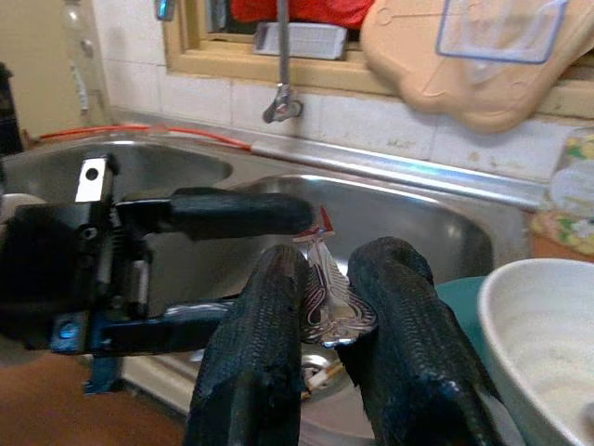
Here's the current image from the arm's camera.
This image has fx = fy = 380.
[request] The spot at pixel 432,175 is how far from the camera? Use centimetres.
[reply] Its depth is about 55.4 cm.
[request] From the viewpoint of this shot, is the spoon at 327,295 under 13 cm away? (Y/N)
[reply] Y.
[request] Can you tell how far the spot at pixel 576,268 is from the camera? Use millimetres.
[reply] Depth: 223 mm.
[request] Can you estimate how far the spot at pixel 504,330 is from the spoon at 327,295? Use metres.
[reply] Somewhere around 0.168 m.
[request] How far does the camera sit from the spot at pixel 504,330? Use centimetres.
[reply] It's roughly 21.1 cm from the lens.
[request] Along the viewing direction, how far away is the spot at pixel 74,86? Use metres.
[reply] About 0.818 m from the camera.
